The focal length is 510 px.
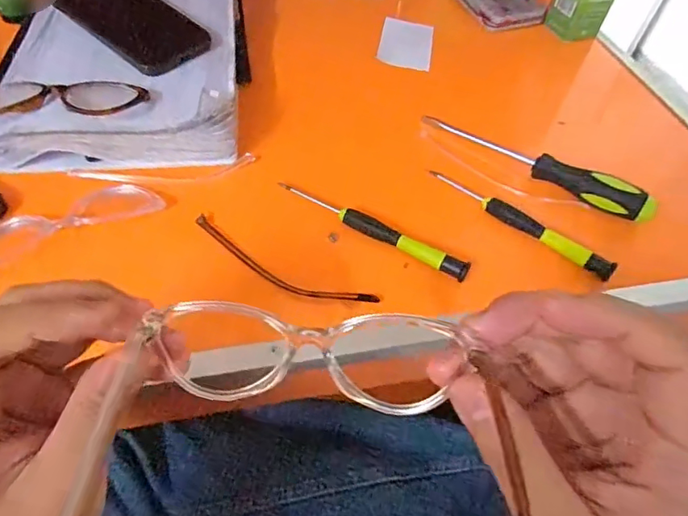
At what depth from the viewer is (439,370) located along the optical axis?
216 millimetres

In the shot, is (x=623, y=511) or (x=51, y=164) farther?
(x=51, y=164)

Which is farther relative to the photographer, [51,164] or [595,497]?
[51,164]

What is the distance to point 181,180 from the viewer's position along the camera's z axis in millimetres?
378

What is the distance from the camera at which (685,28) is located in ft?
5.362

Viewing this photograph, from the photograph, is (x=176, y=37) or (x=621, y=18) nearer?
(x=176, y=37)

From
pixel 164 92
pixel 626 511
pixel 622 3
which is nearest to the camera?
pixel 626 511

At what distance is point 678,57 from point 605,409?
1912 mm

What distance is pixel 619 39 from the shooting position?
1.866 m

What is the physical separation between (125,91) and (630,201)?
38.0cm

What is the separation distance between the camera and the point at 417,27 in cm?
53.0

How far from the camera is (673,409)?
18.1 cm

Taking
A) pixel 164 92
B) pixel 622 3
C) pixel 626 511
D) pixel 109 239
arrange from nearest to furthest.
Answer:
pixel 626 511 < pixel 109 239 < pixel 164 92 < pixel 622 3

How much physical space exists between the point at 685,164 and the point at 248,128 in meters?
0.544

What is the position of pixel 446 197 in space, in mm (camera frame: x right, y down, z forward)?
(75, -47, 382)

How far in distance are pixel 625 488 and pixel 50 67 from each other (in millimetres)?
465

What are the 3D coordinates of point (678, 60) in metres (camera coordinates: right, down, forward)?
(1.091, -0.654, 1.681)

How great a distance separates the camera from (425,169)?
1.310ft

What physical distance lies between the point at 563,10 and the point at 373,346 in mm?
417

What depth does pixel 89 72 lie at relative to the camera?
39.4 centimetres

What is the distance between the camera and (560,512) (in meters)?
0.202

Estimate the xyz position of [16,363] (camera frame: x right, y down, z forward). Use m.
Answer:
(-0.121, 0.038, 0.185)

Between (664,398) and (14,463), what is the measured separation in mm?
234
